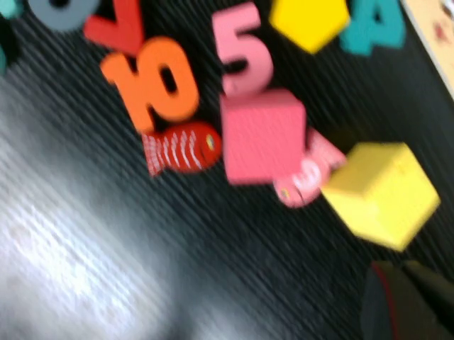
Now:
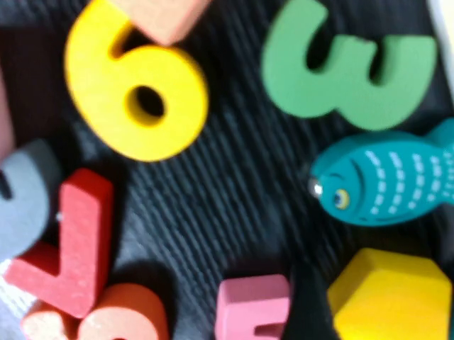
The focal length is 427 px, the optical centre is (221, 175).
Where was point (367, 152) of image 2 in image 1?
out of view
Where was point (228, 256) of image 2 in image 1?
[216, 3]
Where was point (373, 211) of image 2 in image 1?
out of view
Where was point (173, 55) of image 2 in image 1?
out of view
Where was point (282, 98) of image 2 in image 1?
out of view
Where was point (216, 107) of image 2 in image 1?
out of view
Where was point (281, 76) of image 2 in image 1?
out of view
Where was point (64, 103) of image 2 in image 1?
out of view
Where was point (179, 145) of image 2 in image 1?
out of view
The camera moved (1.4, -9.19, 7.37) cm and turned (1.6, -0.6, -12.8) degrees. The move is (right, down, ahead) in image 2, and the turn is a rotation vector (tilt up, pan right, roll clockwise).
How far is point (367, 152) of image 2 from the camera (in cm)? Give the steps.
Match in image 1: out of view, so can't triangulate
Estimated depth ~ 9.7 cm
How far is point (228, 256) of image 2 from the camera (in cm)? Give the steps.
Match in image 1: (216, 3)
Lens distortion: small
Corrected for the turn = (216, 3) rotated by (-1.6, 0.6, 12.8) degrees = (257, 20)
Disparity in y = 20 - 256 = -236 px
Pixels from centre = 20 - 175 = -155 px
Depth = (focal length * move down - pixels from centre * move ahead) / disparity = (427 * (-9.19) - (-155) * 7.37) / (-236) = (-3924.13 - (-1142.35)) / (-236) = -2781.78 / (-236) = 11.8 cm
